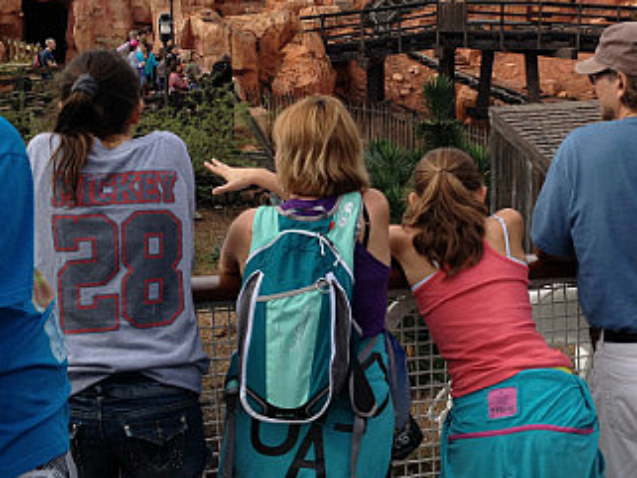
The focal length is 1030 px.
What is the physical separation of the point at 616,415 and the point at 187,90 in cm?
1908

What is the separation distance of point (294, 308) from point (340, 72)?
2614cm

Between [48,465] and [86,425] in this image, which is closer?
[48,465]

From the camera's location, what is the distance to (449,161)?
2062 mm

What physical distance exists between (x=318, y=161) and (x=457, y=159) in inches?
12.0

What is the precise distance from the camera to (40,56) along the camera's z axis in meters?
22.4

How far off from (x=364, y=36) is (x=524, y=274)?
965 inches

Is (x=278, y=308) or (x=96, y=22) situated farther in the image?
(x=96, y=22)

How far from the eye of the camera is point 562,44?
79.3ft

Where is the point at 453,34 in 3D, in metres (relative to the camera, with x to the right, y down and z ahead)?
(3.30, -5.01, 24.79)

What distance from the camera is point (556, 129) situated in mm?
10453

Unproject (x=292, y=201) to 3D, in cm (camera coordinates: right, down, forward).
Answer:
(-5, -7, 195)

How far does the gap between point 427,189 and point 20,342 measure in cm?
91

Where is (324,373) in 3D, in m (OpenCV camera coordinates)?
(0.01, 0.24, 1.89)

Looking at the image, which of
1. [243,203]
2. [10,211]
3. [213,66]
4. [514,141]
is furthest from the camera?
[213,66]

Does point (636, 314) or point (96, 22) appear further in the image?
point (96, 22)

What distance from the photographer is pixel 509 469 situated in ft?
6.41

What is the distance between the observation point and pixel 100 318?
197cm

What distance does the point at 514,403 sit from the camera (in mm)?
1970

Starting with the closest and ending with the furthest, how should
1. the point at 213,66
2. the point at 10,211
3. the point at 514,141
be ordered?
the point at 10,211, the point at 514,141, the point at 213,66

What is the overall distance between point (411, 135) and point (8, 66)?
8251 mm

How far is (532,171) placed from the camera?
9893mm

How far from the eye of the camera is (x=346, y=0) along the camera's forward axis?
3254 cm
